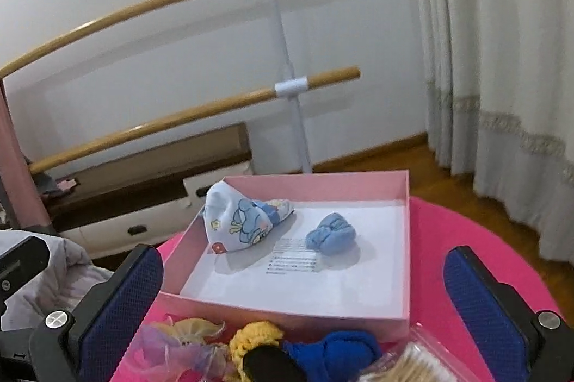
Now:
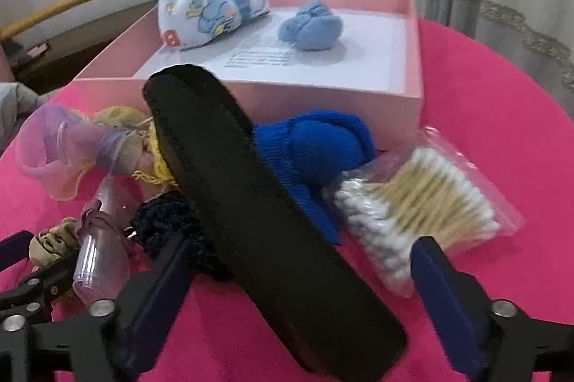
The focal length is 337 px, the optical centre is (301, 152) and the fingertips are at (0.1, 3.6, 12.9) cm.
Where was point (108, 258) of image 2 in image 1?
out of view
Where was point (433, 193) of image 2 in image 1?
[418, 376]
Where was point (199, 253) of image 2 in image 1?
out of view
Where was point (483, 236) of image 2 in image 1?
out of view
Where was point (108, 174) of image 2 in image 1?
[203, 377]
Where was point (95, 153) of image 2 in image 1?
[193, 366]
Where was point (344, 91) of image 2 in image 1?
[358, 318]
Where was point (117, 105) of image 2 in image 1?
[193, 318]
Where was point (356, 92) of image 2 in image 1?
[366, 319]
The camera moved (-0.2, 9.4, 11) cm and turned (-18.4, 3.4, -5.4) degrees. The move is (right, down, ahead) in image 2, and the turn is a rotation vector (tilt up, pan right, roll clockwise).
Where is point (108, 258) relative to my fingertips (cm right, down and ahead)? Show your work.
Match in image 1: out of view, so can't triangulate
Estimated depth ~ 15.0 cm
Right of the camera ~ -10.2 cm
Down from the camera ~ 5.6 cm
Offset = (right, down, depth) - fingertips = (-10.2, 5.6, 15.0) - (0.1, 3.6, 12.9) = (-10.3, 2.0, 2.1) cm
If I closed now, would that point be between the fingertips? no
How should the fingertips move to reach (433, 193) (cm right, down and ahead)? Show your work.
Match in image 1: (418, 376)
Lens distortion: too large to triangulate
Estimated depth ~ 17.1 cm
Right of the camera ~ 7.1 cm
Down from the camera ~ 2.2 cm
Offset = (right, down, depth) - fingertips = (7.1, 2.2, 17.1) - (0.1, 3.6, 12.9) = (7.0, -1.4, 4.2) cm
If I closed now, would that point be between the fingertips? no
